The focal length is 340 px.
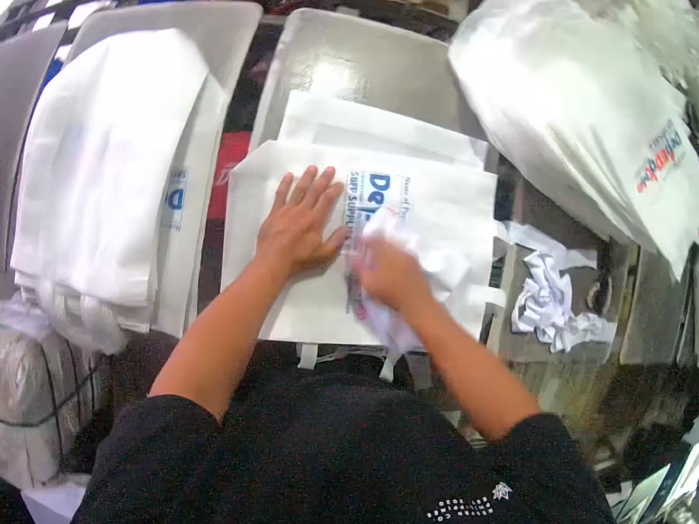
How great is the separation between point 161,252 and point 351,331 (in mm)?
318

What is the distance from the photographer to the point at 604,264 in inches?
23.13

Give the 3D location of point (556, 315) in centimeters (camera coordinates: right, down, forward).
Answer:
(39.9, 9.8, 55.3)

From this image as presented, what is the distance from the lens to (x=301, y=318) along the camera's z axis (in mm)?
485

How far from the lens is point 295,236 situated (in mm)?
455

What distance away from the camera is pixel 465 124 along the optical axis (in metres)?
0.526

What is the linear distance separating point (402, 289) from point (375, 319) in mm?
104

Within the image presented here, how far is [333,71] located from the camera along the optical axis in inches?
18.35

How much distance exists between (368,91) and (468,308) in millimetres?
383

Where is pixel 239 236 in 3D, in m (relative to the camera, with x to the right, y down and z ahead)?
(-0.160, -0.038, 0.469)

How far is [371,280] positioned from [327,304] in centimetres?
9.9

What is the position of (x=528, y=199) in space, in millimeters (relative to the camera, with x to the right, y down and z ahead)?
(325, -118, 542)

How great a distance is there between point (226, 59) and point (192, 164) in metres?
0.175

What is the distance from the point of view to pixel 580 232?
56.3 cm

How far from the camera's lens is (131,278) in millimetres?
387

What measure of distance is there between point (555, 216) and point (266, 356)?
0.588m

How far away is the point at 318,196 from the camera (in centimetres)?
47.0

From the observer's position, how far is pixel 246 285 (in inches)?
14.80
